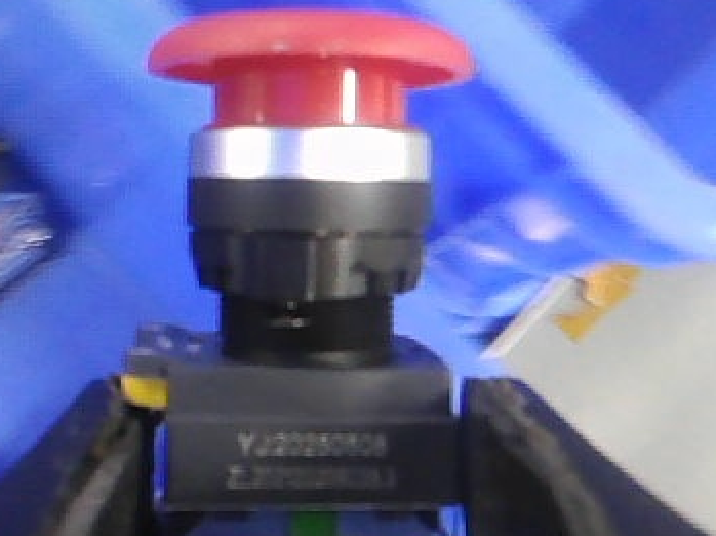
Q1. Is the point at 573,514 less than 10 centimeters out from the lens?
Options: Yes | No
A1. Yes

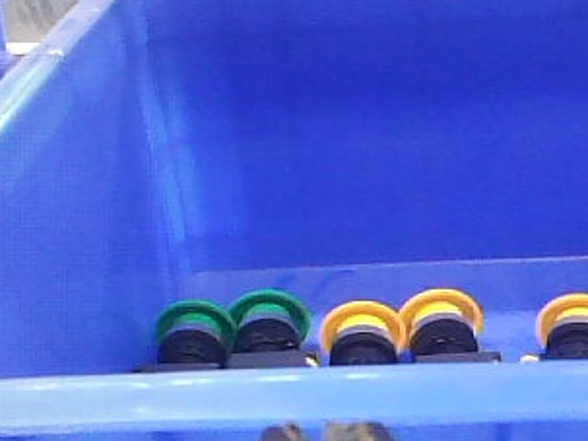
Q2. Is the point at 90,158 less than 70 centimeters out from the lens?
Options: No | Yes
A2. Yes

